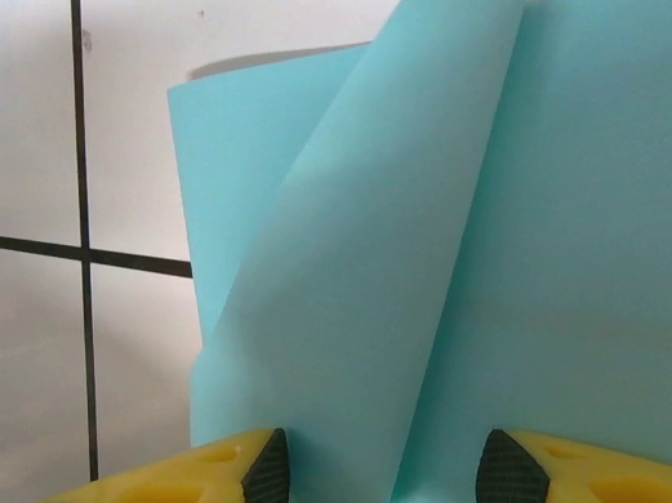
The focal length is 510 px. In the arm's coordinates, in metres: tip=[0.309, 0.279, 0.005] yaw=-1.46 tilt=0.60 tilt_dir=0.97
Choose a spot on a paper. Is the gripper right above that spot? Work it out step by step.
Paper: pixel (568, 335)
Going straight down, the gripper lands at: (393, 452)
Offset right in the image ≈ 0.031 m
Offset up in the image ≈ 0.024 m
Image right, in the arm's axes = (cos(yaw), sin(yaw)) = (cos(-1.46), sin(-1.46)) = (0.111, -0.994)
Image up, in the arm's axes = (-sin(yaw), cos(yaw)) = (0.994, 0.111)
Move = offset right · image right + offset up · image up = 0.031 · (0.111, -0.994) + 0.024 · (0.994, 0.111) = (0.027, -0.028) m
Target = tip + move = (0.309, 0.279) + (0.027, -0.028) = (0.336, 0.251) m
Distance to move = √(0.027² + (-0.028)²) = 0.039 m
Lined up (within 0.02 m)? 0.039 ≥ 0.02, so no
